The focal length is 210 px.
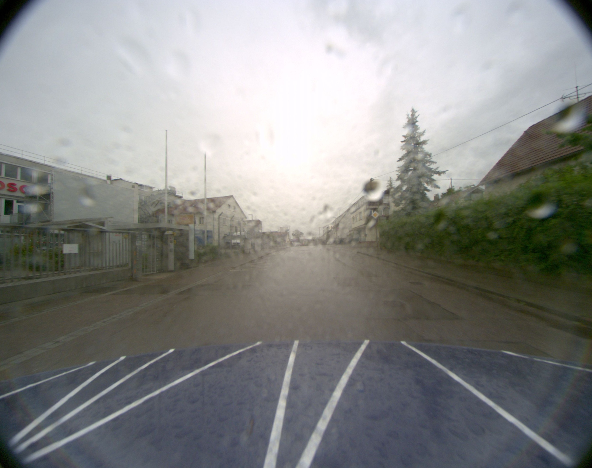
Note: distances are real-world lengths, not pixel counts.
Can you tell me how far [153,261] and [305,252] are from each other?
45.6 feet

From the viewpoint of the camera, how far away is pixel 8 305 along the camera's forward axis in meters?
5.30

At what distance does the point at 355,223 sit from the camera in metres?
42.9

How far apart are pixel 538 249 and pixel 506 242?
99cm

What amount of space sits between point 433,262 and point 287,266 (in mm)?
7578

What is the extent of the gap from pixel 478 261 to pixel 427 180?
379 inches

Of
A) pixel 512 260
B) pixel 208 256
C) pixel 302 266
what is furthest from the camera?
pixel 208 256

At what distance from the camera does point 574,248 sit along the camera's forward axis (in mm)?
4992

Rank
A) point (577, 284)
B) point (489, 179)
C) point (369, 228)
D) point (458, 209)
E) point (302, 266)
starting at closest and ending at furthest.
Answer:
1. point (577, 284)
2. point (458, 209)
3. point (302, 266)
4. point (489, 179)
5. point (369, 228)

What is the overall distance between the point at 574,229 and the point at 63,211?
126ft

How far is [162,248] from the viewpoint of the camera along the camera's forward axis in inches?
437

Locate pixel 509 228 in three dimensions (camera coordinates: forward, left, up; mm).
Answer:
(6530, -6658, 259)

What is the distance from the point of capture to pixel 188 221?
40.4ft

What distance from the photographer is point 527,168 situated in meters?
13.9

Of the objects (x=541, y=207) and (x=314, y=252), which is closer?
(x=541, y=207)

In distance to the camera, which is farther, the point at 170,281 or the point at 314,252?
the point at 314,252

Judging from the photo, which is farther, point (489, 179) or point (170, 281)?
point (489, 179)

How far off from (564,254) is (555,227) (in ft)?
2.43

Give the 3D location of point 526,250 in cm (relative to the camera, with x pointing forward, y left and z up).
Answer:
(603, -664, -42)

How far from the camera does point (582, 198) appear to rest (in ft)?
16.0

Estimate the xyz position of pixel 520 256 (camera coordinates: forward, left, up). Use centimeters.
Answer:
(608, -654, -58)

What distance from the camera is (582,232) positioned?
490 cm

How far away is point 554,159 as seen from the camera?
12325 millimetres
